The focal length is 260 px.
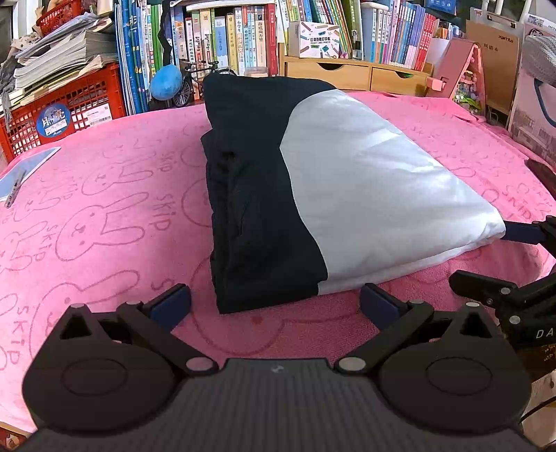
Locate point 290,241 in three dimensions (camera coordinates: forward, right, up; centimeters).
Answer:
(13.9, 0.7, -0.8)

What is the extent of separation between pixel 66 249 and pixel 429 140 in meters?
0.498

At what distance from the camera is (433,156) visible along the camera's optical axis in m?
0.311

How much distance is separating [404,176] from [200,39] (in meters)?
0.525

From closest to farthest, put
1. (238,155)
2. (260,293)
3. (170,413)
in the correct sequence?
1. (170,413)
2. (260,293)
3. (238,155)

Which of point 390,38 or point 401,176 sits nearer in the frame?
point 401,176

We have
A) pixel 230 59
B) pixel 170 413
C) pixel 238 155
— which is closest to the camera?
pixel 170 413

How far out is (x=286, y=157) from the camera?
0.599ft

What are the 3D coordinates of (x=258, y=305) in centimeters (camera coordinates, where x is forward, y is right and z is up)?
(13.7, -1.0, -4.3)

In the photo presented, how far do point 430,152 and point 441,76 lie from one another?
0.454m

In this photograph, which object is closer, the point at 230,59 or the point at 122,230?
the point at 122,230

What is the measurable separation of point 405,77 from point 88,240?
794 mm

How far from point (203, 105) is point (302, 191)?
0.408 meters

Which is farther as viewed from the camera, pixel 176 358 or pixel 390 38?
pixel 390 38

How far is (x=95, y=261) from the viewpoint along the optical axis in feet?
0.547

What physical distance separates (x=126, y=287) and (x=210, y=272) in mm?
61

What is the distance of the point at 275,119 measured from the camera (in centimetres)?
20.8

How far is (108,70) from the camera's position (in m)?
0.365

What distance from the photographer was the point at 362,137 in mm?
221

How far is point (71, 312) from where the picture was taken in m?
0.069

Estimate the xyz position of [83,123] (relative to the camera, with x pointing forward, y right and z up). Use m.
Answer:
(0.412, -0.421, 0.222)

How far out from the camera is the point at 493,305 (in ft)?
0.376

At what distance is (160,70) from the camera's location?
419 mm
